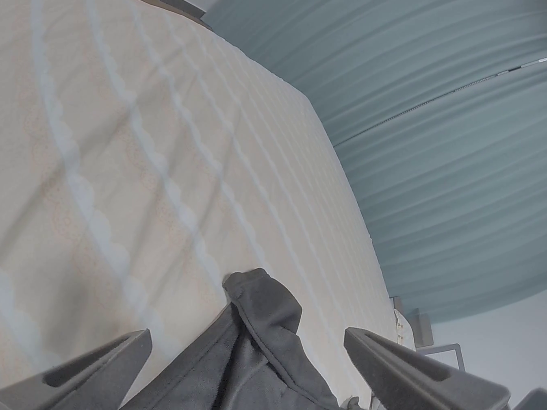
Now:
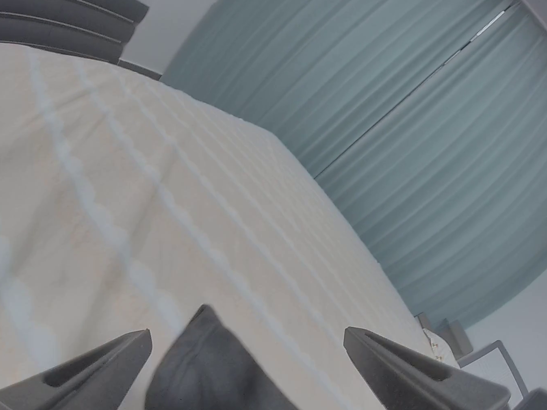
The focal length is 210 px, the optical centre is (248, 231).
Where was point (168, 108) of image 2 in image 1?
[231, 69]
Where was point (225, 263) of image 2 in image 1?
[266, 196]
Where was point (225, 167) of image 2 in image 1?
[269, 128]
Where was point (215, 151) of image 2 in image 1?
[263, 113]
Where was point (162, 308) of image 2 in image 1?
[237, 210]
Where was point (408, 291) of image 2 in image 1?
[389, 273]
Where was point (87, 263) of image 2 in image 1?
[204, 177]
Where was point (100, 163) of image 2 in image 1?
[201, 114]
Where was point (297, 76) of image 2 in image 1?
[342, 47]
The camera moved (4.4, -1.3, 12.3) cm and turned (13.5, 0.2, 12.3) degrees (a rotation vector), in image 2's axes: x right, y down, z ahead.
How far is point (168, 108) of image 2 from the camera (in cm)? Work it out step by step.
Same point in image 1: (231, 69)
Lens distortion: too large to triangulate
Depth ≈ 33.8 cm
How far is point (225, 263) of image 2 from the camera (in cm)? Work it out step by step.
Same point in image 1: (266, 196)
Lens distortion: small
With the camera's turn undone = (266, 196) rotated by (-13.5, -0.2, -12.3) degrees = (263, 243)
Shift in x = 263 - 225 = 38 px
Pixels from centre = 263 - 248 = 15 px
Depth = (focal length · move right - pixels from centre · move ahead) / shift = (210 · 4.4 - 15 · 12.3) / 38 = (924 - 184.5) / 38 = 739.5 / 38 = 19.5 cm
